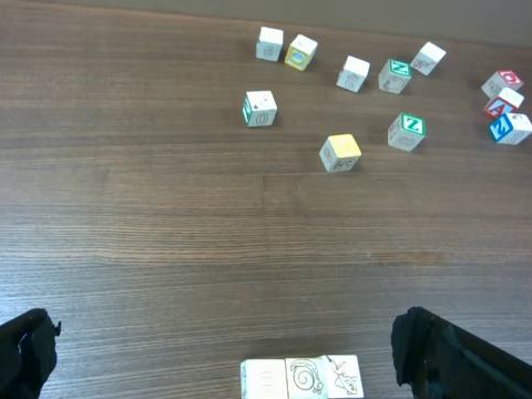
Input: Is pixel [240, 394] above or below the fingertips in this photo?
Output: Pixel [240, 394] appears below the fingertips in the photo.
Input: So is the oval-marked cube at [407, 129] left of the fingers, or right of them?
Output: For the oval-marked cube at [407, 129], it's right.
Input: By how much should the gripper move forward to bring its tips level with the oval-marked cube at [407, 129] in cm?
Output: Around 34.8 cm forward.
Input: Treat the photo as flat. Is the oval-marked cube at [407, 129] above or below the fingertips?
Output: The oval-marked cube at [407, 129] appears above the fingertips in the photo.
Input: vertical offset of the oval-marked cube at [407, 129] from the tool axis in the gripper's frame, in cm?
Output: It's 3.8 cm down.
